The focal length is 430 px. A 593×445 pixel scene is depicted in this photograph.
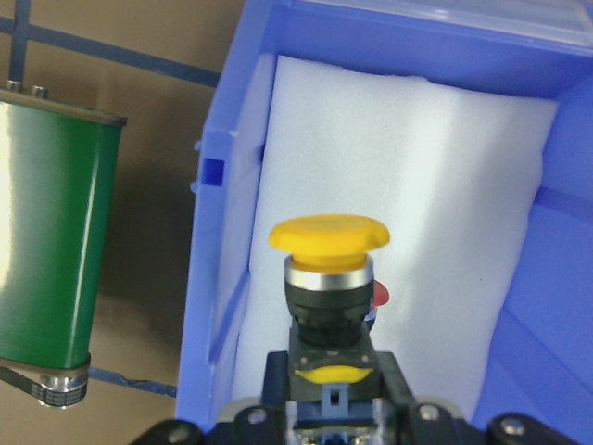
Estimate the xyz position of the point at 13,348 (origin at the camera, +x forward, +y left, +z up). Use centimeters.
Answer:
(25.6, 17.0, -7.5)

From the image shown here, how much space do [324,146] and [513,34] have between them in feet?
0.381

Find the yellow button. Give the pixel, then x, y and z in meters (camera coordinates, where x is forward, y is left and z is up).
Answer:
[329, 265], at (0.139, -0.010, -0.014)

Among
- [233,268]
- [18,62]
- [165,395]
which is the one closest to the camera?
[233,268]

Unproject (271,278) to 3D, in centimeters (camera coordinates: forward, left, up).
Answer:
(28.8, 1.8, -3.7)

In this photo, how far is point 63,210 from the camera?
23.8 centimetres

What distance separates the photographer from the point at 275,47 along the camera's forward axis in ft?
0.776

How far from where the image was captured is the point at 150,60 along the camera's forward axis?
28.4 centimetres

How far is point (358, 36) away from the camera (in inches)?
9.15

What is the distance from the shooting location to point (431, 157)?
0.269 m

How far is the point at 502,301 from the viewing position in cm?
28.9

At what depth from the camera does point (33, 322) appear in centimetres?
25.3

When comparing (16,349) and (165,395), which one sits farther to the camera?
(165,395)

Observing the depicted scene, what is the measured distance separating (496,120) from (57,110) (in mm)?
250

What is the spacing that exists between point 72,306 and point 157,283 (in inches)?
2.88

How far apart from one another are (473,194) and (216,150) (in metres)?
0.182

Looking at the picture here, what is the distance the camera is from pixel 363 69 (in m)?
0.261

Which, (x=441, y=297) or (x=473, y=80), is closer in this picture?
(x=473, y=80)

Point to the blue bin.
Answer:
(222, 278)
